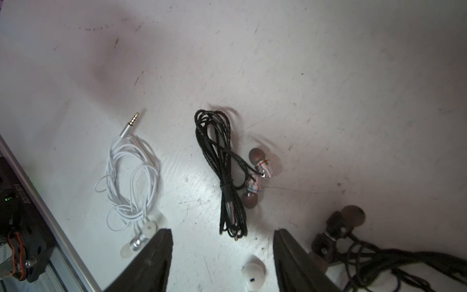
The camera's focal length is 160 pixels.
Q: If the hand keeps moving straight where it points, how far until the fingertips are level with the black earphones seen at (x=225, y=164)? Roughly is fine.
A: 5 cm
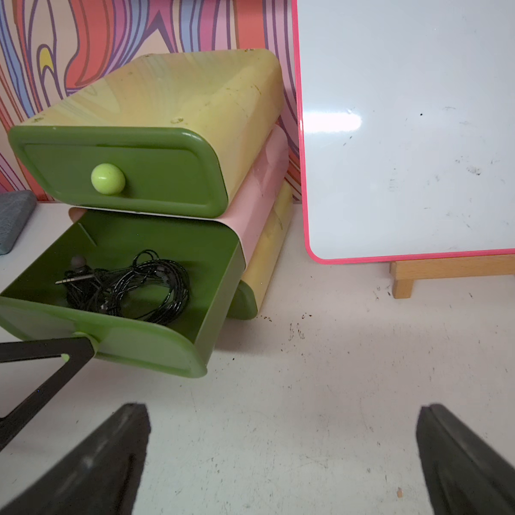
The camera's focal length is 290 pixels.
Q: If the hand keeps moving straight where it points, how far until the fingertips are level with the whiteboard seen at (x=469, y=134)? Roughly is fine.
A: 27 cm
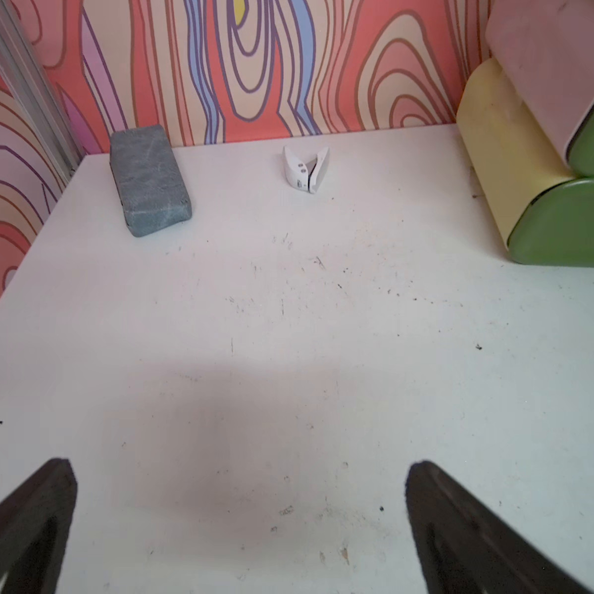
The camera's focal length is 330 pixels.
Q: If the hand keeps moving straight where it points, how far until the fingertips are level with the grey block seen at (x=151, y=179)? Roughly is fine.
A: 31 cm
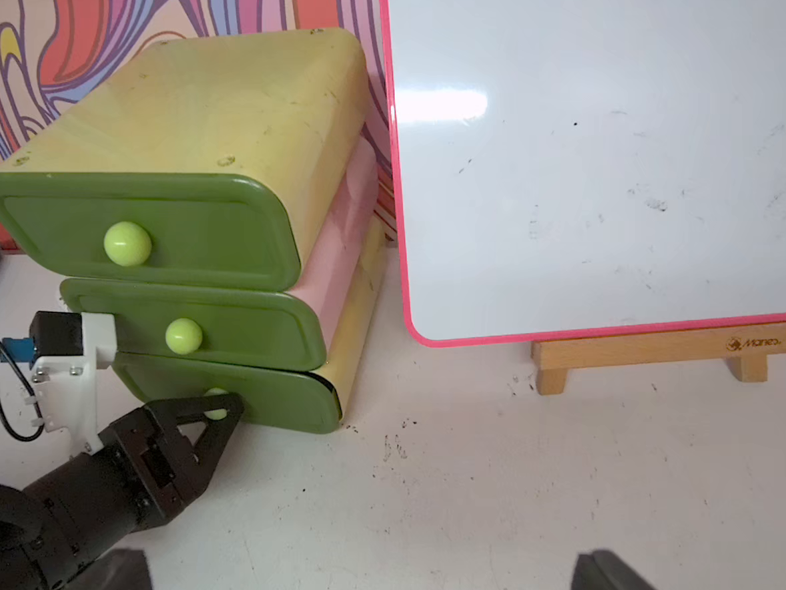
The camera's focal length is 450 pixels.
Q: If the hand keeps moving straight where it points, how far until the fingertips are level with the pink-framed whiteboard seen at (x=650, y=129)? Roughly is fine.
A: 27 cm
